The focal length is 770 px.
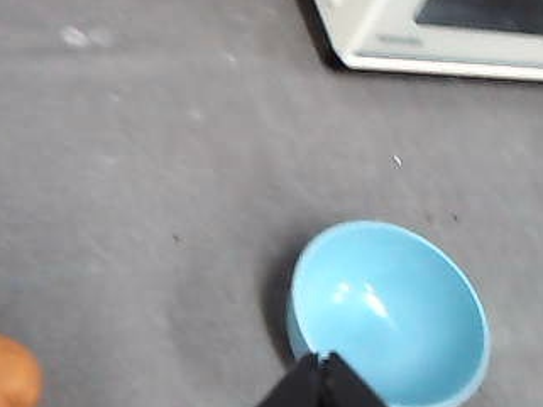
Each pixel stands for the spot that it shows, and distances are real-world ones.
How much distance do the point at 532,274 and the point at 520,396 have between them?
104mm

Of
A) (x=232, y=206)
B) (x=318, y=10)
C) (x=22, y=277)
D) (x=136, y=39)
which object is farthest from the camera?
(x=318, y=10)

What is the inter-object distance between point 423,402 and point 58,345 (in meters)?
0.199

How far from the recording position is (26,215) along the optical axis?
0.450m

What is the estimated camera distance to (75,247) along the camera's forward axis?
44.8 cm

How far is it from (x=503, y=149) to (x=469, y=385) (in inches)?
10.78

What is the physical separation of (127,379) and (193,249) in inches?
3.72

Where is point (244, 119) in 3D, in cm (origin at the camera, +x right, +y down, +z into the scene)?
(-1.9, -6.0, 55.2)

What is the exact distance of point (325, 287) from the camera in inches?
18.18

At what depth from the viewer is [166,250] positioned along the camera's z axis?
467 mm

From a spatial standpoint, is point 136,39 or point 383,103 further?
point 383,103

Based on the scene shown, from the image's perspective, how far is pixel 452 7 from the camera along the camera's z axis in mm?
560

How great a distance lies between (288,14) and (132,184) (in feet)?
0.758

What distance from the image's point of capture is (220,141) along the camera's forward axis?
532mm

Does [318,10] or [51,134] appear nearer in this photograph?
[51,134]

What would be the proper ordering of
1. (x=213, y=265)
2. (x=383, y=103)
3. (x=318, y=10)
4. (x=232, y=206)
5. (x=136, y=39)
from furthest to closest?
(x=318, y=10) > (x=383, y=103) > (x=136, y=39) > (x=232, y=206) > (x=213, y=265)

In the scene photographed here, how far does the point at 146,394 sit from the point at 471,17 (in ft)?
1.198

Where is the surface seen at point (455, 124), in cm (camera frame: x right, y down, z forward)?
(15.2, -6.6, 62.7)

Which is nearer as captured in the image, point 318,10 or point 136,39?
point 136,39

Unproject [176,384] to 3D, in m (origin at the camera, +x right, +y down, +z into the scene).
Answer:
(-0.051, 0.099, 0.419)

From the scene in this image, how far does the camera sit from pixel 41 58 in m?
0.523

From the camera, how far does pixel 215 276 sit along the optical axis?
0.468 meters

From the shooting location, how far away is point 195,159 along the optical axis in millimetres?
515
